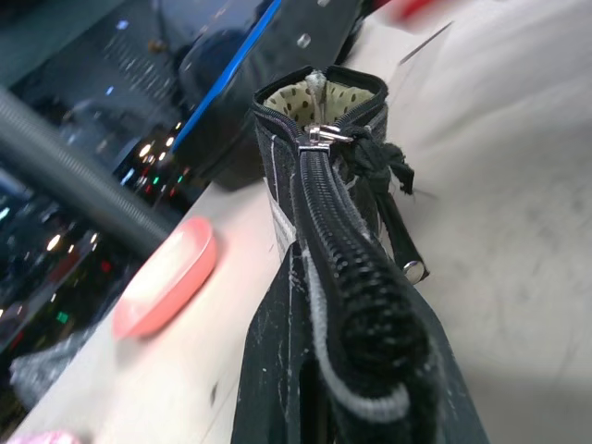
Q: What is the range offset of the spot at (x=218, y=107) behind the spot at (x=501, y=188)?
A: About 211 mm.
Q: Which is closer to the camera if you compare the spot at (x=510, y=287) and the spot at (x=44, y=405)?
A: The spot at (x=510, y=287).
Q: By how much does the camera's distance to the spot at (x=170, y=401) exceed its distance to the spot at (x=462, y=324)?
A: About 120 mm.
Q: How far does the camera sit from the spot at (x=390, y=312)?
A: About 62 mm.
Q: how far apart the spot at (x=462, y=324) and the spot at (x=44, y=405)
A: About 546 mm.
